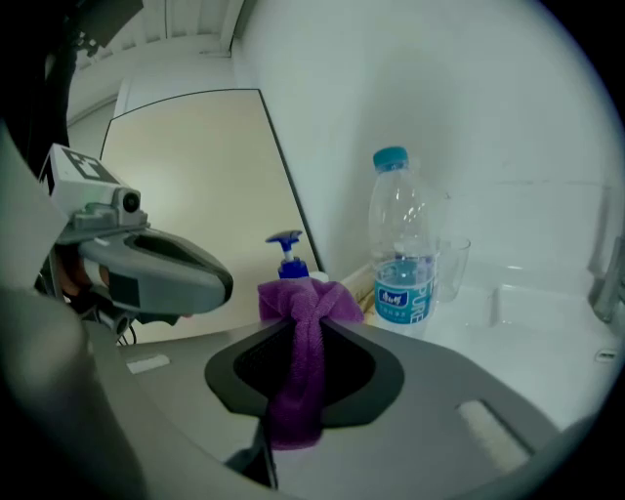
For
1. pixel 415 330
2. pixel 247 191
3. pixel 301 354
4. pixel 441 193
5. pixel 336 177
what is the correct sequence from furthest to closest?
pixel 247 191
pixel 336 177
pixel 441 193
pixel 415 330
pixel 301 354

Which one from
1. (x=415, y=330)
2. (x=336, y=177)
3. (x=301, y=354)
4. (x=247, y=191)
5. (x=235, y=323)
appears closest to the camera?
(x=301, y=354)

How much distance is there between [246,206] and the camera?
0.543 m

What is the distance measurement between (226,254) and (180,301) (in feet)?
1.640

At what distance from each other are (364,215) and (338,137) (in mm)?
243

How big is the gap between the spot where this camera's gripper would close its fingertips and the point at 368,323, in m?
0.126

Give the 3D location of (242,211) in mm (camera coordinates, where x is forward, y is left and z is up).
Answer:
(535, 274, 142)

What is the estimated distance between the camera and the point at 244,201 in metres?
0.540

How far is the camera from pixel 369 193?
1.172 feet

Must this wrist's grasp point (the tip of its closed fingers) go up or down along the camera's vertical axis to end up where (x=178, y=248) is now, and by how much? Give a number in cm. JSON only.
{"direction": "up", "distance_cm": 5.2}

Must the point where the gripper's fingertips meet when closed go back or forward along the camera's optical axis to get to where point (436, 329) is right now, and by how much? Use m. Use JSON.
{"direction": "forward", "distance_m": 0.049}

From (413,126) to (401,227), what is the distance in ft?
0.864

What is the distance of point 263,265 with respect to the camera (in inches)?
21.81

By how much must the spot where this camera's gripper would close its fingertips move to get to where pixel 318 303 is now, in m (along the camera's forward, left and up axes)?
(0.000, -0.012, 0.011)

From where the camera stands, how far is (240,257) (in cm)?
52.0

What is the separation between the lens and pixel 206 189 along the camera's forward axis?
478 millimetres

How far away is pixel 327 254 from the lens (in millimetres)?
598

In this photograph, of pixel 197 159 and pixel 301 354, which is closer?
pixel 301 354

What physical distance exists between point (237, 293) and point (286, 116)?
29.79 inches

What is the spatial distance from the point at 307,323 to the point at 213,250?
52.6 centimetres

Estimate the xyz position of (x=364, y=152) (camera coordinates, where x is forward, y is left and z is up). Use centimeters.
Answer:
(32.4, -13.1, 24.0)

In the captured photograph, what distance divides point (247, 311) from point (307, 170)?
58.8cm

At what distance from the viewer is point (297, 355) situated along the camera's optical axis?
9.2 centimetres

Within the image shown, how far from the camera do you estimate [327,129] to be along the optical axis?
1.251 ft

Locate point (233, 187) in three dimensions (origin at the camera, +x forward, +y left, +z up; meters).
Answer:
(0.524, 0.315, 0.238)

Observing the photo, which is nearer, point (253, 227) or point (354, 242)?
point (354, 242)

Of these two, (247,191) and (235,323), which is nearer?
(235,323)
